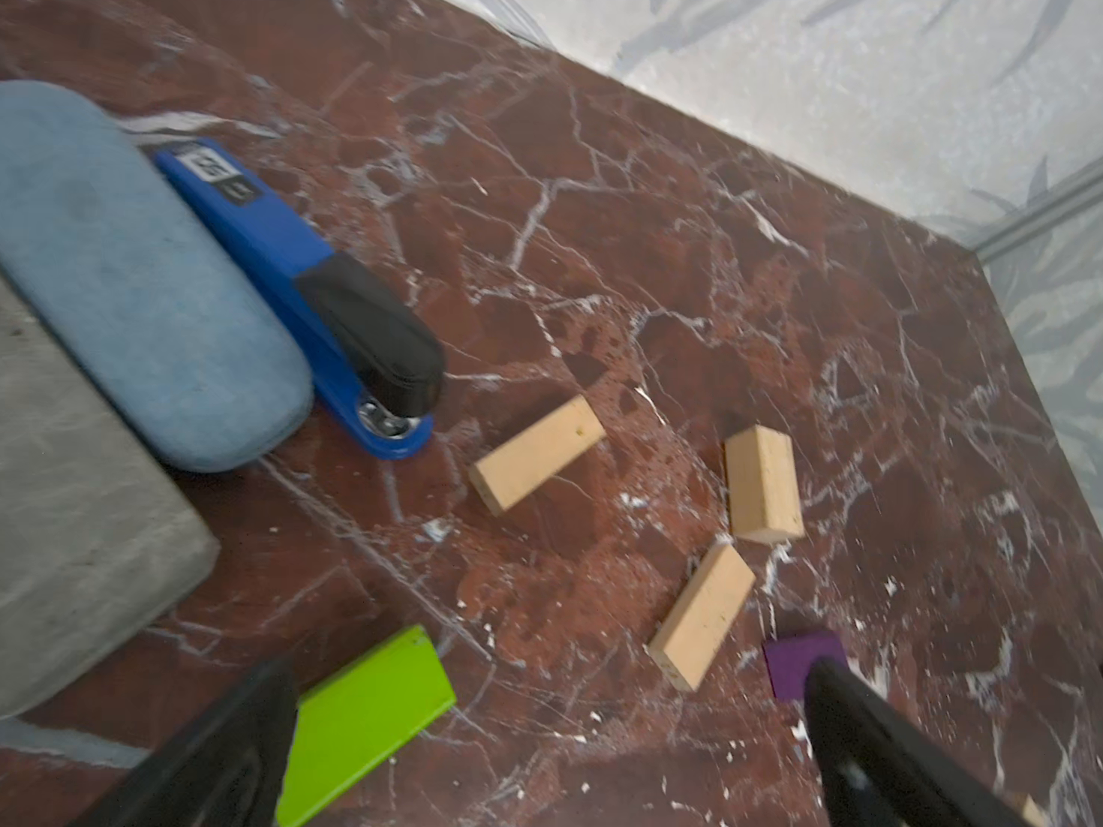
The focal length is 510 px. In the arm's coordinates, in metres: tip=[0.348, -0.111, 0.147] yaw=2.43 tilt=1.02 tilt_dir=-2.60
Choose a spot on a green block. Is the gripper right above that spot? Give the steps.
Green block: at (385, 698)
Spot straight below the gripper: (411, 690)
Gap right in the image ≈ -0.009 m
Gap up in the image ≈ -0.002 m
Image right, in the arm's axes = (cos(yaw), sin(yaw)) = (cos(2.43), sin(2.43)) = (-0.757, 0.653)
Image up, in the arm's axes = (-sin(yaw), cos(yaw)) = (-0.653, -0.757)
Move = gap right × image right + gap up × image up = -0.009 × (-0.757, 0.653) + (-0.002) × (-0.653, -0.757) = (0.008, -0.004) m
New position = tip + move = (0.348, -0.111) + (0.008, -0.004) = (0.356, -0.115) m
Distance to move = √(0.008² + (-0.004)²) = 0.009 m
Lined up (within 0.02 m)? 0.009 < 0.02, so yes
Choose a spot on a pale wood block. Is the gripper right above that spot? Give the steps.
Pale wood block: at (509, 473)
Spot straight below the gripper: (411, 690)
Gap right in the image ≈ 0.040 m
Gap up in the image ≈ 0.087 m
Image right, in the arm's axes = (cos(yaw), sin(yaw)) = (cos(2.43), sin(2.43)) = (-0.757, 0.653)
Image up, in the arm's axes = (-sin(yaw), cos(yaw)) = (-0.653, -0.757)
Move = gap right × image right + gap up × image up = 0.040 × (-0.757, 0.653) + 0.087 × (-0.653, -0.757) = (-0.087, -0.040) m
New position = tip + move = (0.348, -0.111) + (-0.087, -0.040) = (0.261, -0.151) m
Distance to move = √((-0.087)² + (-0.040)²) = 0.096 m
Lined up (within 0.02 m)? 0.096 ≥ 0.02, so no
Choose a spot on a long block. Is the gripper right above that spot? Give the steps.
Long block: at (764, 507)
Spot straight below the gripper: (411, 690)
Gap right in the image ≈ 0.196 m
Gap up in the image ≈ 0.086 m
Image right, in the arm's axes = (cos(yaw), sin(yaw)) = (cos(2.43), sin(2.43)) = (-0.757, 0.653)
Image up, in the arm's axes = (-sin(yaw), cos(yaw)) = (-0.653, -0.757)
Move = gap right × image right + gap up × image up = 0.196 × (-0.757, 0.653) + 0.086 × (-0.653, -0.757) = (-0.205, 0.063) m
New position = tip + move = (0.348, -0.111) + (-0.205, 0.063) = (0.143, -0.048) m
Distance to move = √((-0.205)² + 0.063²) = 0.214 m
Lined up (within 0.02 m)? 0.214 ≥ 0.02, so no
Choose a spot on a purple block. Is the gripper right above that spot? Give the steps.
Purple block: at (790, 654)
Spot straight below the gripper: (411, 690)
Gap right in the image ≈ 0.218 m
Gap up in the image ≈ 0.014 m
Image right, in the arm's axes = (cos(yaw), sin(yaw)) = (cos(2.43), sin(2.43)) = (-0.757, 0.653)
Image up, in the arm's axes = (-sin(yaw), cos(yaw)) = (-0.653, -0.757)
Move = gap right × image right + gap up × image up = 0.218 × (-0.757, 0.653) + 0.014 × (-0.653, -0.757) = (-0.174, 0.132) m
New position = tip + move = (0.348, -0.111) + (-0.174, 0.132) = (0.174, 0.021) m
Distance to move = √((-0.174)² + 0.132²) = 0.218 m
Lined up (within 0.02 m)? 0.218 ≥ 0.02, so no
